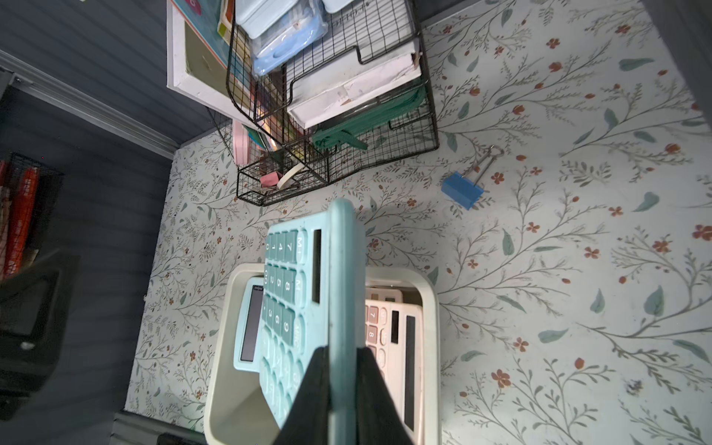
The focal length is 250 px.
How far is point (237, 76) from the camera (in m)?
0.354
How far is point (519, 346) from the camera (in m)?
0.309
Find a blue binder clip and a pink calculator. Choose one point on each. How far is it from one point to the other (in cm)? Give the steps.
Blue binder clip: at (463, 190), depth ≈ 36.8 cm
Pink calculator: at (394, 320), depth ≈ 29.3 cm
Difference in the image plane ≈ 19.1 cm
Depth difference = 36.8 − 29.3 = 7.5 cm
Total distance = √(difference in the image plane² + depth difference²) = √(19.1² + 7.5²) = 20.5 cm
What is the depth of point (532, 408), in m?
0.290
